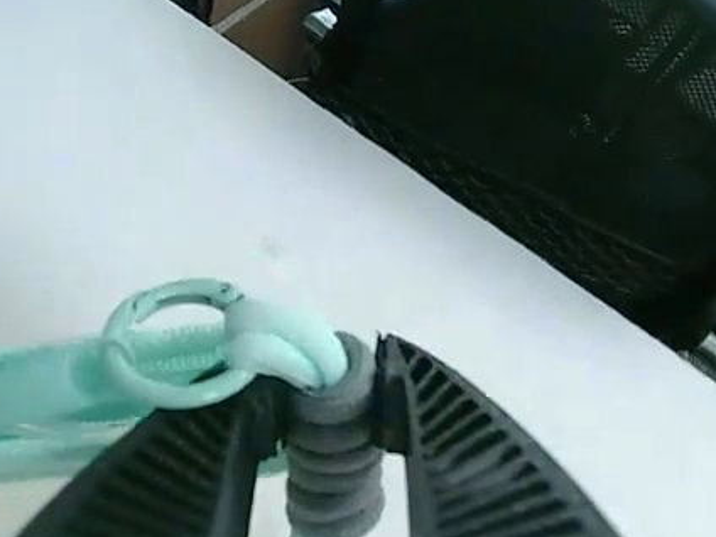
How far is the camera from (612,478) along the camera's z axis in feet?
1.436

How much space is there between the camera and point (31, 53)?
1.541 feet

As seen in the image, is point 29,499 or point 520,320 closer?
point 29,499

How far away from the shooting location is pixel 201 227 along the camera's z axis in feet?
1.433

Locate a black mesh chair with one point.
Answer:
(622, 117)

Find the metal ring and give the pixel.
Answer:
[169, 333]

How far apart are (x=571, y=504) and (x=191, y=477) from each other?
0.157ft

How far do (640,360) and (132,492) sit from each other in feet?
1.506

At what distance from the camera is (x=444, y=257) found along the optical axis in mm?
492

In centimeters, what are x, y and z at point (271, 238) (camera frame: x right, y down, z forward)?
(-5.1, -1.8, 44.9)

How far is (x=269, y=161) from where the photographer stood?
0.485 meters

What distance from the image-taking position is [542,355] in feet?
1.553

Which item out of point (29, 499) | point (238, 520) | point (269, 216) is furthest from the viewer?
point (269, 216)

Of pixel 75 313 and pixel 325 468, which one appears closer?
pixel 325 468

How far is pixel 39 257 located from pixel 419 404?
1.060 ft

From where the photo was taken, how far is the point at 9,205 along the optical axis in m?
0.403

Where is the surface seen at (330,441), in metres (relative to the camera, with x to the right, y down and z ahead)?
(-0.005, 0.029, 0.130)

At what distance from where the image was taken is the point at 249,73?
527 mm

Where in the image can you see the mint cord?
[287,340]

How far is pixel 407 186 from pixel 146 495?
435 mm
